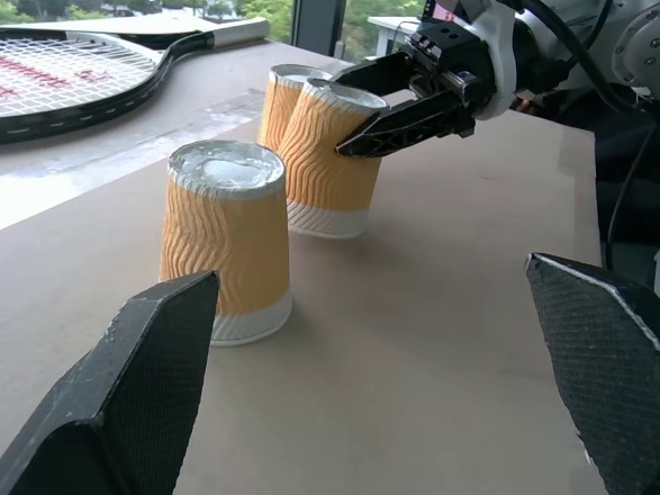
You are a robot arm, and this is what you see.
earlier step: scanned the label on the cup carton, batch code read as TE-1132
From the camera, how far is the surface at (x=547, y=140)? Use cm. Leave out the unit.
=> 56.9
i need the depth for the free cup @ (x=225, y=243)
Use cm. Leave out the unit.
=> 19.9
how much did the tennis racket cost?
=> can't tell from the photo
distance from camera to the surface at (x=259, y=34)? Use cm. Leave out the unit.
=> 75.7
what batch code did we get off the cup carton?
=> TE-1132
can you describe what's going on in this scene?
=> a few orange and white ridged paper cups sit upside down on a brownish-grey table, and a robot arm's black gripper is at one of them. a racket lies on the table at the upper left, with windows and greenery behind it. the dark fingers of the gripper the camera is on show at the lower left and right.
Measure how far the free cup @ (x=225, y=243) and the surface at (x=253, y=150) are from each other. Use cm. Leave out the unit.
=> 5.2
